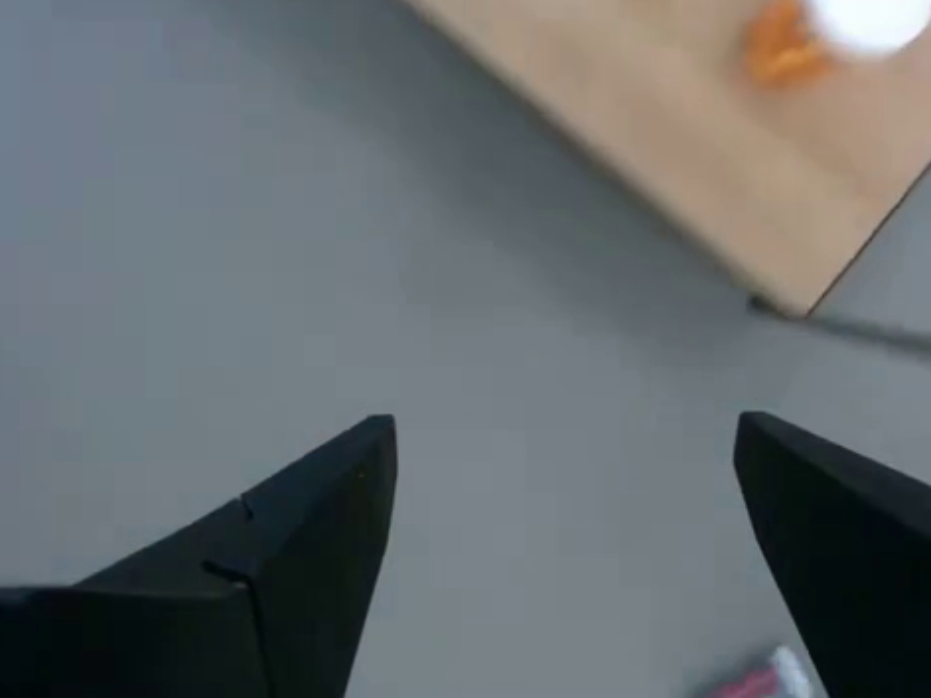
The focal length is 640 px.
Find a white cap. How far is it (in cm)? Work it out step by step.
Pixel: (868, 20)
Endpoints: (811, 23), (928, 23)
Apparent size = 928 - 811 = 117 px
Actual size ≈ 3.8 cm
Distance = focal length * actual size / apparent size = 640 * 3.8 / 117 = 20.8 cm
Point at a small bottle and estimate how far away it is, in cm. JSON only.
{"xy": [821, 28], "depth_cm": 21.1}
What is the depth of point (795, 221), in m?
0.28
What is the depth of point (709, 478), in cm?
34.4
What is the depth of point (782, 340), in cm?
33.5
